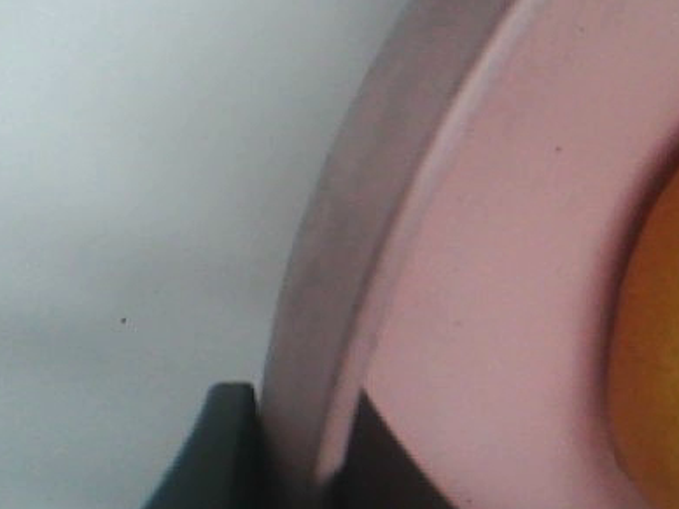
In terms of distance to the camera, which is greater: the spot at <76, 303> or the spot at <590, 284>?

The spot at <76, 303>

Estimate how far from the lens the spot at <406, 504> is.

Approx. 3.4 in

Estimate depth: the spot at <476, 42>.

Approx. 3.0 in

